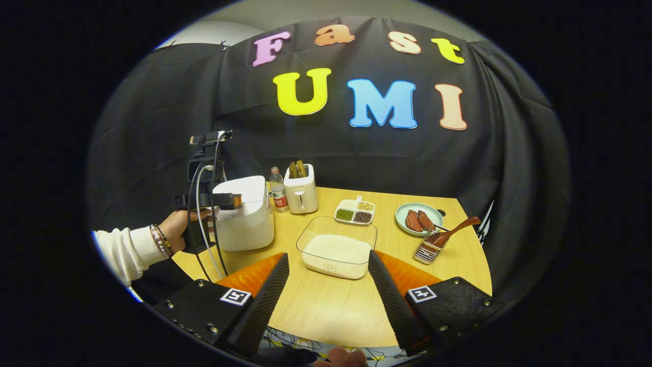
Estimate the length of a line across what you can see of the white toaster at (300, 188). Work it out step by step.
True span ~ 11.8 cm
Endpoints: (285, 190), (315, 187)
Span in pixels = sqrt((315 - 285)**2 + (190 - 187)**2) = 30 px
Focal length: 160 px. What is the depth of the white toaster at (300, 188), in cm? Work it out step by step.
Depth = focal length * true span / span in pixels = 160 * 11.8 / 30 = 62.9 cm
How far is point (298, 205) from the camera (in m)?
0.65
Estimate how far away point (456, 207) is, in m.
0.60
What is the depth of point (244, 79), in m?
0.68
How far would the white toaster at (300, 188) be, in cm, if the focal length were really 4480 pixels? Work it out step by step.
Depth = focal length * true span / span in pixels = 4480 * 11.8 / 30 = 1762.1 cm
